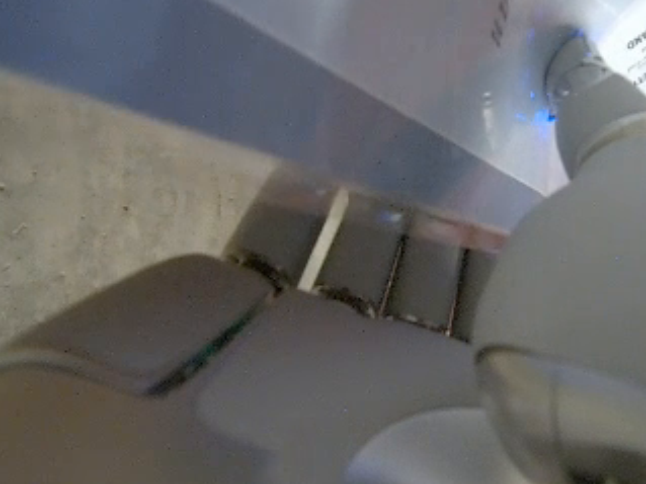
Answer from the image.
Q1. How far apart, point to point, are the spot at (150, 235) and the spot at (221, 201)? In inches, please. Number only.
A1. 4.1

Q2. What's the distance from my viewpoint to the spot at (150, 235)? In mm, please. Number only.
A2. 618

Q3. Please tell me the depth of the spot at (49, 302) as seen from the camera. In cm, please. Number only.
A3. 54.6

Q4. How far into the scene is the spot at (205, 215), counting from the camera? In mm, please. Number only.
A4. 672

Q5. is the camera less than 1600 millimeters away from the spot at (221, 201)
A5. Yes.

